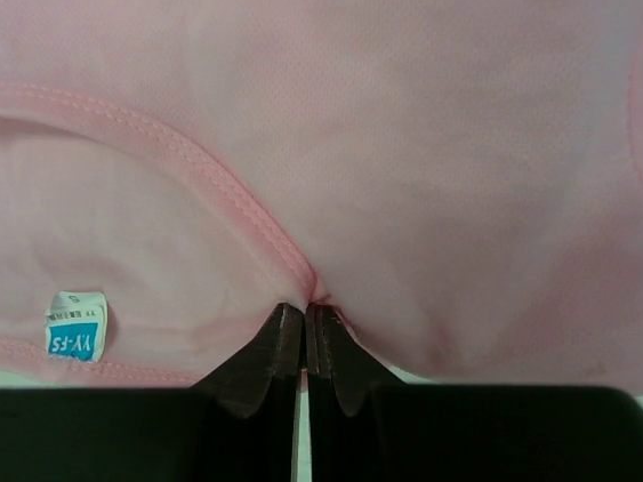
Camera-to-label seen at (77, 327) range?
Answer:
~17.6 cm
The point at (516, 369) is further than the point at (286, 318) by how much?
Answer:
~2.9 cm
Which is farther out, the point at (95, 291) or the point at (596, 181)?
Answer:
the point at (95, 291)
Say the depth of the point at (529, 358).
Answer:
~15.6 cm
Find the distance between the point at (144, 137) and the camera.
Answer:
~15.5 cm
